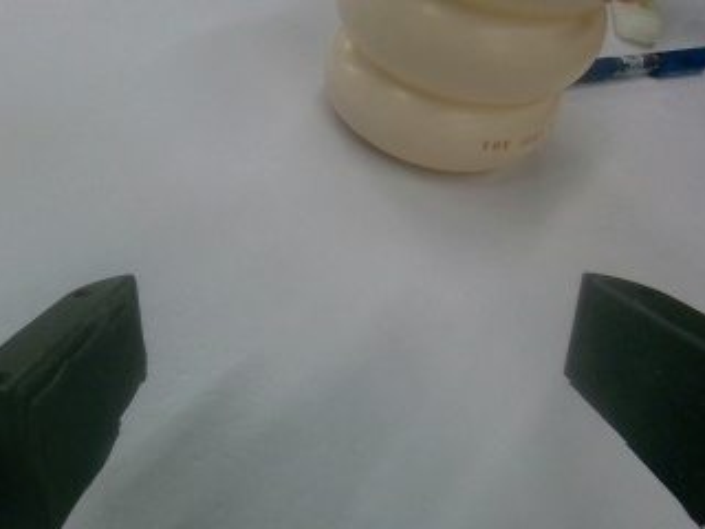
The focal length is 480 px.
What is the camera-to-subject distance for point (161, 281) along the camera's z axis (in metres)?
0.146

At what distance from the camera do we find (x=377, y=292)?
16.0cm

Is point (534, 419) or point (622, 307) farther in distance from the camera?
point (534, 419)

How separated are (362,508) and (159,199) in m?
0.120

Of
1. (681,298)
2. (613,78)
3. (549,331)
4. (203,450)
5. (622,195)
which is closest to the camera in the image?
(203,450)

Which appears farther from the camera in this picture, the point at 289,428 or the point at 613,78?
the point at 613,78

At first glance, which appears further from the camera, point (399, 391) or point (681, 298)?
point (681, 298)

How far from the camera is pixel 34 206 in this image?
0.500 feet

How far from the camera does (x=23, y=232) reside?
0.477 ft

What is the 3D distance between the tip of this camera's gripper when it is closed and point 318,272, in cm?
4.8

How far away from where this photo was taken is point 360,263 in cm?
16.6

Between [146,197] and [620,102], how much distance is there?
25.4 centimetres

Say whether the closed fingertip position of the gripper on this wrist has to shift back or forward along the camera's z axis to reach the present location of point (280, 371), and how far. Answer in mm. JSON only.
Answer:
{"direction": "forward", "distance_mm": 22}

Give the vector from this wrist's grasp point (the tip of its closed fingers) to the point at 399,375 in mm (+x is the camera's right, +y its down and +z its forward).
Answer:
(15, 25, 29)

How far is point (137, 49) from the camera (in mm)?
220

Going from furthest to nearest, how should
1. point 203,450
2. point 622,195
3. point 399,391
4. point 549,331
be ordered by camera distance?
point 622,195, point 549,331, point 399,391, point 203,450

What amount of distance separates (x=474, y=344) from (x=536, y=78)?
92 mm

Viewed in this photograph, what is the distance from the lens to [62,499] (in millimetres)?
61

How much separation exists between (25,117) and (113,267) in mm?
86

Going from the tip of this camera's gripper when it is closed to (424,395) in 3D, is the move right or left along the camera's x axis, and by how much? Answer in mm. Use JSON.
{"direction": "right", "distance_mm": 21}

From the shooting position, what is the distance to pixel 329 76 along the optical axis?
0.202 meters

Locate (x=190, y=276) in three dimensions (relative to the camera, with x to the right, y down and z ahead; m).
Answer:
(-0.052, 0.004, 0.149)

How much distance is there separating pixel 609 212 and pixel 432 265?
9.1 centimetres

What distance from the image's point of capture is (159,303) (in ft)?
0.462

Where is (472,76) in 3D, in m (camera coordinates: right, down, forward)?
(0.040, -0.063, 0.164)

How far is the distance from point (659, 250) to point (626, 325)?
14.4 cm

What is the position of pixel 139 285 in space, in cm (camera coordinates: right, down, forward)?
(-6.6, 0.7, 14.3)
